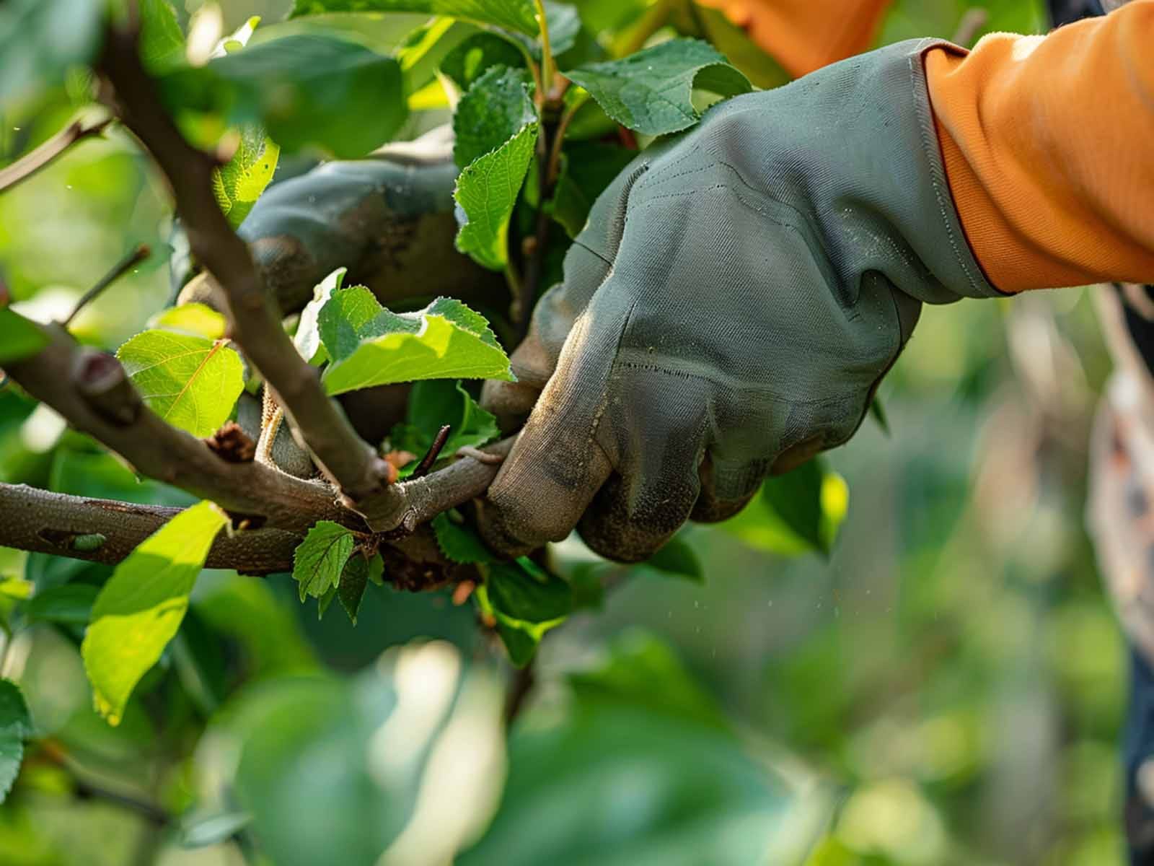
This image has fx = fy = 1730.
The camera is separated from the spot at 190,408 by 64.2 centimeters.
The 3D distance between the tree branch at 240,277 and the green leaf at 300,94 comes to 5.4 centimeters.
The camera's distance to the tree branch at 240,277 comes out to 48.6 centimeters.
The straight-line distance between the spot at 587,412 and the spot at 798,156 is 14.0 centimeters.
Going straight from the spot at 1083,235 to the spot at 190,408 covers 36.9 centimeters.
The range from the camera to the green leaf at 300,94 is 48.7 centimeters.
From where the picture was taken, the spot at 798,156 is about 72.6 centimeters away.
